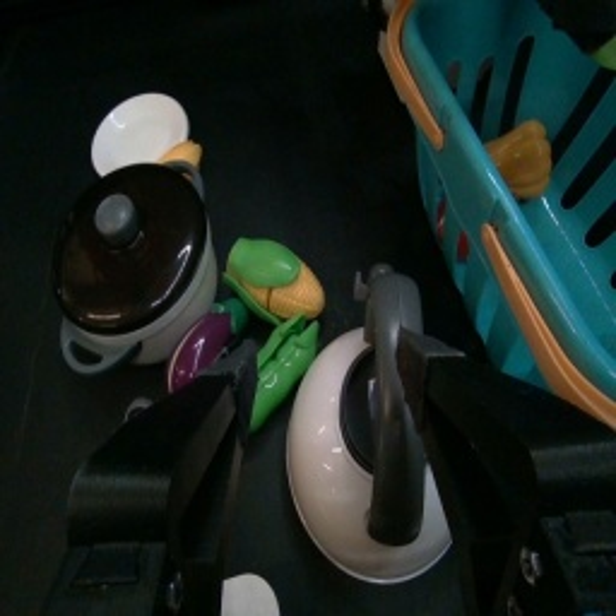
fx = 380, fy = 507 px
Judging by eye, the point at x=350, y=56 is 39.8 centimetres from the camera.
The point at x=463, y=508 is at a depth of 10.4 centimetres.
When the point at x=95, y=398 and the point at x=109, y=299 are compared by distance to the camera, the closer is the point at x=109, y=299.
